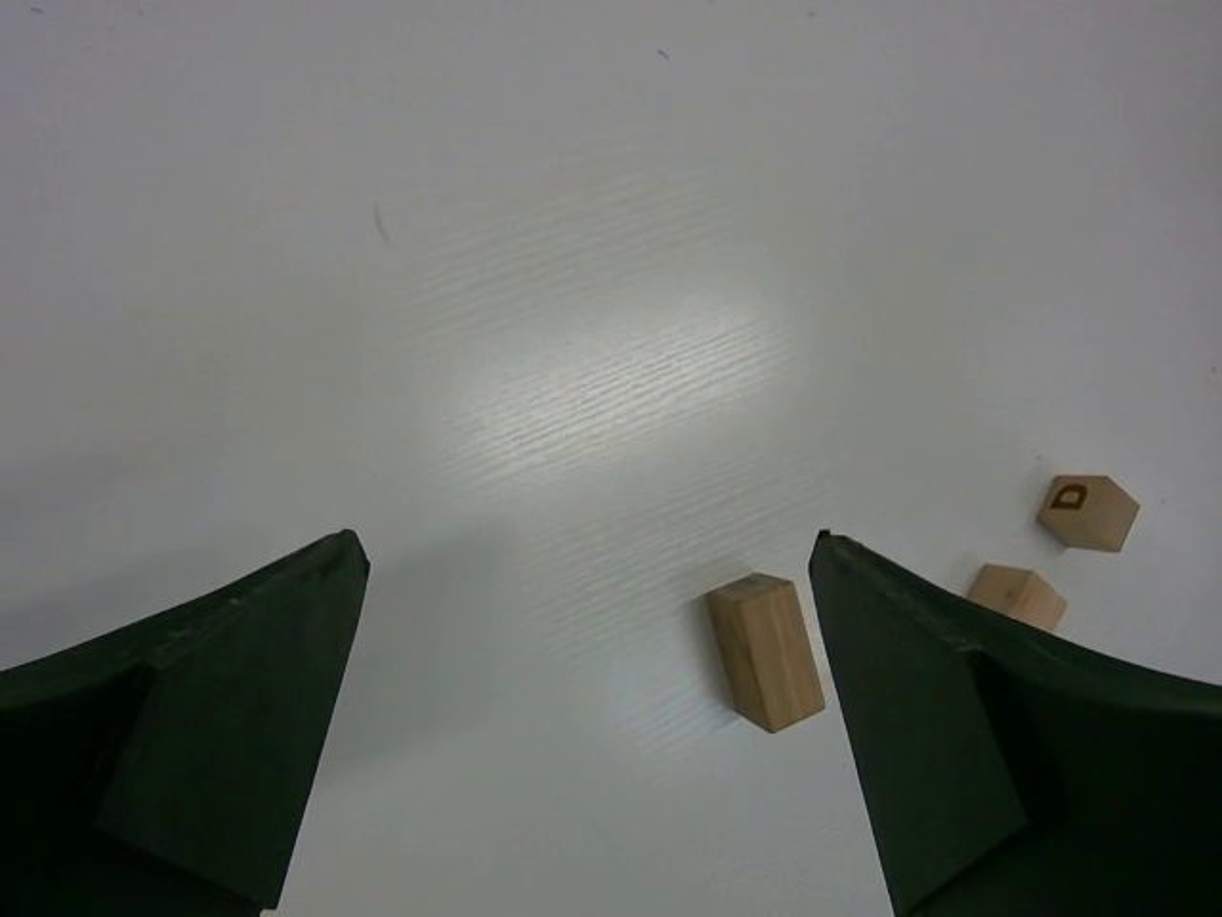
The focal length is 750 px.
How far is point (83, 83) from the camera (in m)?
0.259
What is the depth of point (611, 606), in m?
0.321
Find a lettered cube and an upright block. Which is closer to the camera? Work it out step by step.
Lettered cube: at (1089, 512), depth ≈ 37.9 cm
Upright block: at (766, 652), depth ≈ 31.5 cm
Comparison: 31.5 < 37.9
Closer to the camera: upright block
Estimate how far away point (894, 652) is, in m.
0.107
